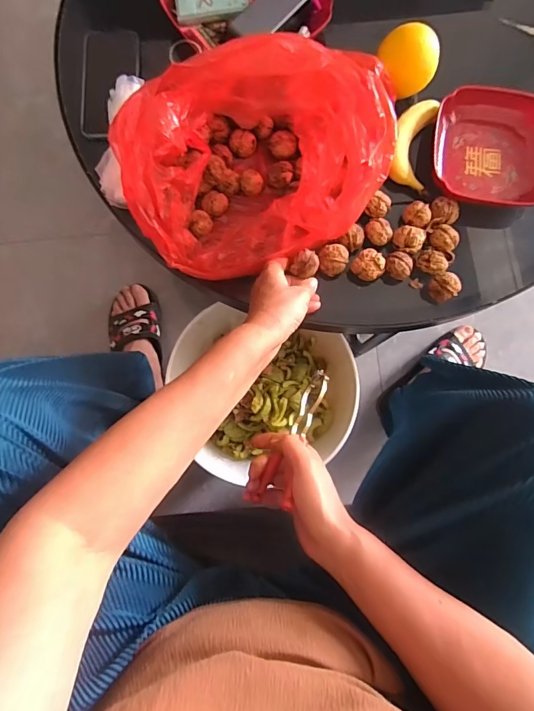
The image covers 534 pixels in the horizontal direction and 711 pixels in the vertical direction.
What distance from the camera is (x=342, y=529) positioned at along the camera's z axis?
15.06 inches

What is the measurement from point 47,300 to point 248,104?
660 mm

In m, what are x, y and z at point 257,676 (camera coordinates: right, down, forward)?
(-0.006, 0.204, 0.281)

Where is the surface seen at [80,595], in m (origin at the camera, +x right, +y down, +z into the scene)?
(-0.112, 0.143, 0.261)

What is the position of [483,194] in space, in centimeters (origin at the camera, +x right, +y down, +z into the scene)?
(29.1, -21.9, 55.0)

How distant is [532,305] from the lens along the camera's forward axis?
89.2cm

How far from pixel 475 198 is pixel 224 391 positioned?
0.439m

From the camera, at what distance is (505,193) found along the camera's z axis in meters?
0.549

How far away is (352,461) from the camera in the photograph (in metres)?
0.847

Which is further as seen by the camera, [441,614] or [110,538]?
[441,614]

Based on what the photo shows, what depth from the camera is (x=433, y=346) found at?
2.785ft

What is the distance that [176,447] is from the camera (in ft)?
1.115

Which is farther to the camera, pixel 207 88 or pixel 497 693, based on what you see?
pixel 207 88

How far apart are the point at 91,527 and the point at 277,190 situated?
1.439 ft

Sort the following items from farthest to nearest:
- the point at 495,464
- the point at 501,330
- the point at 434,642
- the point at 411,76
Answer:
the point at 501,330 → the point at 411,76 → the point at 495,464 → the point at 434,642

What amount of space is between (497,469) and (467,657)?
14.5 cm

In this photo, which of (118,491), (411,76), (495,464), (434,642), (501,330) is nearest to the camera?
(118,491)

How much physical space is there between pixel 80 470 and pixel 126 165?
0.343 m

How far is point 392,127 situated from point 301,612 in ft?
1.674

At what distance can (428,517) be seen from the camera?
393mm

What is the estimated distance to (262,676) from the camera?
28.1 cm

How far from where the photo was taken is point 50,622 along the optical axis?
23.3 centimetres

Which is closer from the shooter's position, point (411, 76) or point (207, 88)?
point (207, 88)
